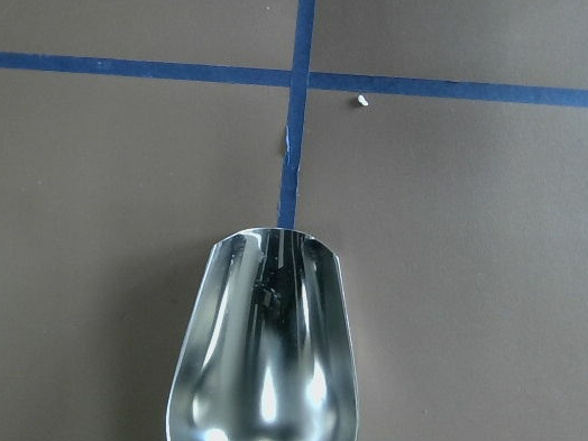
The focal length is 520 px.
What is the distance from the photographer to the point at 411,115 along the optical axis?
302mm

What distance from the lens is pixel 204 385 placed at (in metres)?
0.28

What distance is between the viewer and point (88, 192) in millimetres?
310

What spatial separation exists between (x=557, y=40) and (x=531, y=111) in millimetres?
43

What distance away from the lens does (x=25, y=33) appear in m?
0.31

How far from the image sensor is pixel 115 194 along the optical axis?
30.9 centimetres

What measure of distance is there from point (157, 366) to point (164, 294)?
43 millimetres

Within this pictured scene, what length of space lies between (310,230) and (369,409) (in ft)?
0.35

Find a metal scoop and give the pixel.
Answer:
(265, 358)

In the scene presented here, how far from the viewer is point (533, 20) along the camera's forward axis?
300 millimetres

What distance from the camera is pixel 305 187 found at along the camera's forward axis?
0.30 m

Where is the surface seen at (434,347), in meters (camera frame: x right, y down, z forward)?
(0.080, 0.072, 0.300)

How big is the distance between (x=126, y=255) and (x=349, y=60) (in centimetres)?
17.6

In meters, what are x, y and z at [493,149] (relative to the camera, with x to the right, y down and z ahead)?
(0.114, -0.040, 0.299)

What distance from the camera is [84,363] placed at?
1.012 ft
